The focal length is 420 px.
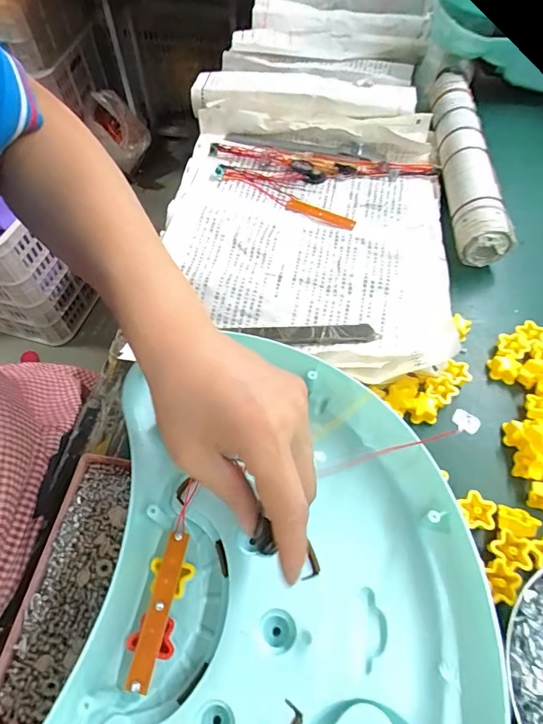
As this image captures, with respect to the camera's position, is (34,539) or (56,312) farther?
(56,312)

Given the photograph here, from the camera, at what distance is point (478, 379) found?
1.229ft

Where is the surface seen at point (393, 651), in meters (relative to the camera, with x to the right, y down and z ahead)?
(0.066, 0.157, 0.226)

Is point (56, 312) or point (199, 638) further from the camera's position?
point (56, 312)

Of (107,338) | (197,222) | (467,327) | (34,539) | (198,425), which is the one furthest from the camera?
(107,338)

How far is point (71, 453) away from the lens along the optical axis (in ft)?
1.065

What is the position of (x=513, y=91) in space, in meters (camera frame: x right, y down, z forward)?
(0.368, -0.412, 0.634)

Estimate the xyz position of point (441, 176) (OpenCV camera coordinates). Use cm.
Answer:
(19.9, -21.6, 48.7)

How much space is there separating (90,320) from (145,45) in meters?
1.056

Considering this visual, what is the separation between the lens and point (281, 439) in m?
0.186

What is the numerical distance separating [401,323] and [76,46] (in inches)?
68.61

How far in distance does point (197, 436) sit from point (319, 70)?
58.7 centimetres

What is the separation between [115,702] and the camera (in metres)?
0.215

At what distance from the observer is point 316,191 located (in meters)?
0.483

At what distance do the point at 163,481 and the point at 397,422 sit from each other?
0.505ft

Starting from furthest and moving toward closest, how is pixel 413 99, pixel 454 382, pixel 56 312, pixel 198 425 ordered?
pixel 56 312 > pixel 413 99 > pixel 454 382 > pixel 198 425

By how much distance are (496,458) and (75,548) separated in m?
0.322

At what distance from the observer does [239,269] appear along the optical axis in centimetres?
41.4

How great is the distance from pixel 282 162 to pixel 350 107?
11.9 cm

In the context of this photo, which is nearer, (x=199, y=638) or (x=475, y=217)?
(x=199, y=638)

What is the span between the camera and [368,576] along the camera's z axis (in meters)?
0.245

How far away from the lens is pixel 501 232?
398mm

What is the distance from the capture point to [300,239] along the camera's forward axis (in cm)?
43.2
